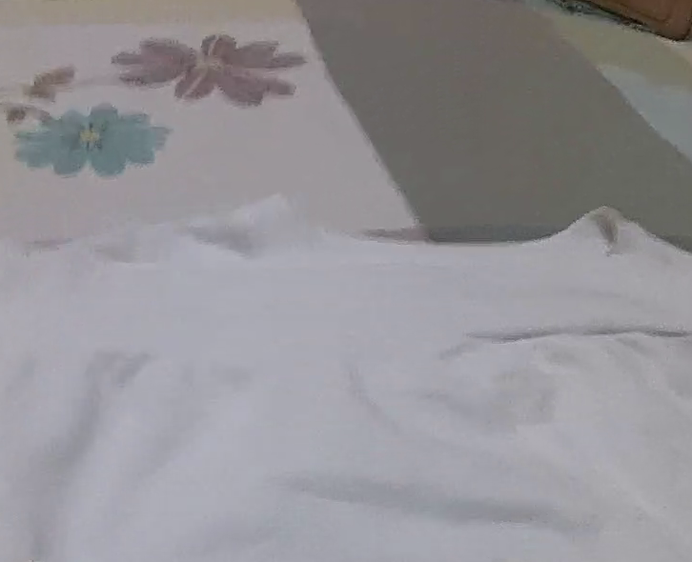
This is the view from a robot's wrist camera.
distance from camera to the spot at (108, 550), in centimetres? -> It's about 15.3 centimetres away.
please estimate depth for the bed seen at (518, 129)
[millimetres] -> The depth is 411 millimetres.
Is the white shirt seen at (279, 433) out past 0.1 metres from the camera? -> Yes.
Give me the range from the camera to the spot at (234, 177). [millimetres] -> It's roughly 312 millimetres from the lens.
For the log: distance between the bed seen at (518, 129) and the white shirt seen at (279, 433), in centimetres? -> That's roughly 28.7 centimetres.
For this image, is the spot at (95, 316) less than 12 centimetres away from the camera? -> No.
